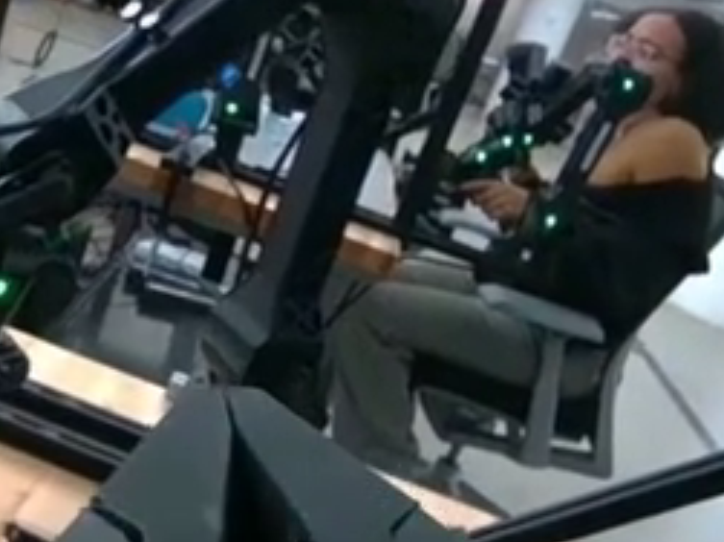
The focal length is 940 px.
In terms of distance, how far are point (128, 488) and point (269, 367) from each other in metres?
0.56

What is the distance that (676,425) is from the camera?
3.90 meters

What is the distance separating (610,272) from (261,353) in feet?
4.00

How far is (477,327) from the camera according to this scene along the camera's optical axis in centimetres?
173.9

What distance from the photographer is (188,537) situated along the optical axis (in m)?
0.07

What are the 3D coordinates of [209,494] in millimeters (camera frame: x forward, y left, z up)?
(76, 13, -18)

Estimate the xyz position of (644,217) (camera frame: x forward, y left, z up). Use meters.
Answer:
(1.741, -0.467, 0.091)

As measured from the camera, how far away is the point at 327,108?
569 millimetres

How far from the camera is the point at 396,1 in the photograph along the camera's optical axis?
543mm

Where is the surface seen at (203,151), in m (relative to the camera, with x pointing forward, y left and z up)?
(1.717, 0.297, 0.222)

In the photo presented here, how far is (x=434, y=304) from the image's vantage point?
1.74 m

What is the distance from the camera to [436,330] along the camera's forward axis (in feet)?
5.70

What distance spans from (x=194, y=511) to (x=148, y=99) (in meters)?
0.48

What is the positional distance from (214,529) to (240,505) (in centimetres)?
1.6

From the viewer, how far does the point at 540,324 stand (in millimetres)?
1717

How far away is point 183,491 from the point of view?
0.248 ft
